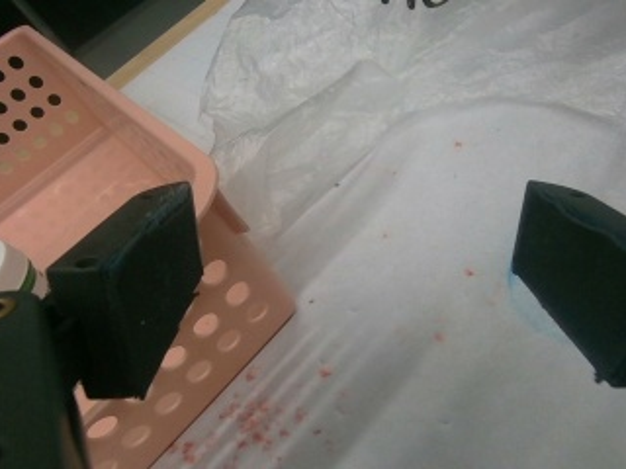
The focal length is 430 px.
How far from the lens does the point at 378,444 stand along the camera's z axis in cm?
14.2

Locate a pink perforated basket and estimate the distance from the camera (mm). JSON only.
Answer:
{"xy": [69, 184], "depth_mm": 320}

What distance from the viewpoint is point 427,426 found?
0.456ft

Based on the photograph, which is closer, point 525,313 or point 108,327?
point 108,327

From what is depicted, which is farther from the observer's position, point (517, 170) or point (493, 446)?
point (517, 170)

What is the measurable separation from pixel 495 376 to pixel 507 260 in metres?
0.046

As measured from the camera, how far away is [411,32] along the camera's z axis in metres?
0.275

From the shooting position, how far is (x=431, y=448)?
5.32 inches

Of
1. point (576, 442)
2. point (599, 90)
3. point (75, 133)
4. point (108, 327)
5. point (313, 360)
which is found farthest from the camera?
point (75, 133)

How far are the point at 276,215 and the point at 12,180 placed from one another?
231mm

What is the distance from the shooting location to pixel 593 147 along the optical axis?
0.574ft

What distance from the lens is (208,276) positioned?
0.137 meters

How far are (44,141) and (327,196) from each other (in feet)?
0.793

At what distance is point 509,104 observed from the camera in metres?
0.207

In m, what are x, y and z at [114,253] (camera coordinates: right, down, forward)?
(-0.033, 0.003, 0.072)

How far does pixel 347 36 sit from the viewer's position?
30.2 centimetres

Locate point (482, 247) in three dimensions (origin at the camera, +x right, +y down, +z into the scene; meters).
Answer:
(0.069, 0.005, 0.169)

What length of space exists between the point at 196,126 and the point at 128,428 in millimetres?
213
